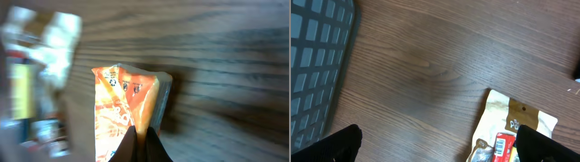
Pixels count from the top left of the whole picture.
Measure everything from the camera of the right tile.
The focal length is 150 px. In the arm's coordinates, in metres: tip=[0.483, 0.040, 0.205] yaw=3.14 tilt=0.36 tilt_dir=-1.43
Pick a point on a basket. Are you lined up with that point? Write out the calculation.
Basket: at (313, 67)
Where the gripper would land: (440, 87)
Error right in the image ≈ -0.183 m
Error up in the image ≈ 0.039 m
Image right, in the arm's axes = (cos(yaw), sin(yaw)) = (cos(3.14), sin(3.14)) = (-1.000, 0.002)
Image up, in the arm's axes = (-sin(yaw), cos(yaw)) = (-0.002, -1.000)
Move = error right · image right + error up · image up = -0.183 · (-1.000, 0.002) + 0.039 · (-0.002, -1.000) = (0.183, -0.039) m
Goal = tip + move = (0.483, 0.040) + (0.183, -0.039) = (0.666, 0.001) m
Length of the move = √(0.183² + (-0.039)²) = 0.187 m
Lined up (within 0.02 m)? 0.187 ≥ 0.02, so no
